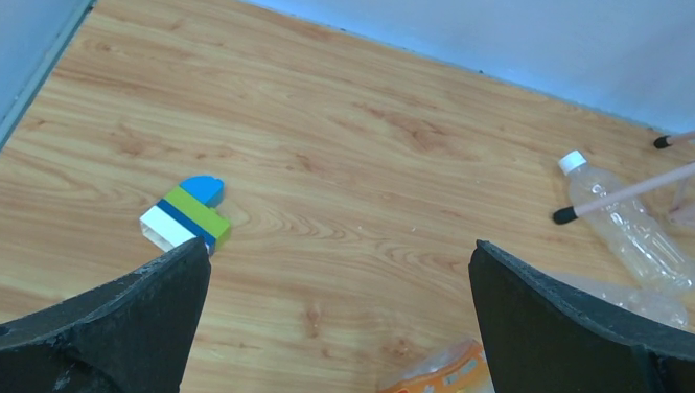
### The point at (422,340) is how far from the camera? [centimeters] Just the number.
44.9

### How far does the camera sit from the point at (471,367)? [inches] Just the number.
14.7

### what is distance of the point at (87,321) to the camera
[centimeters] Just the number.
8.1

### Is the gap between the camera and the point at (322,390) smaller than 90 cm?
yes

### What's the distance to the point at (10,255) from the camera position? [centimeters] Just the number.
38.1

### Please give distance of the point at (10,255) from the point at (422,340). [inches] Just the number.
15.0

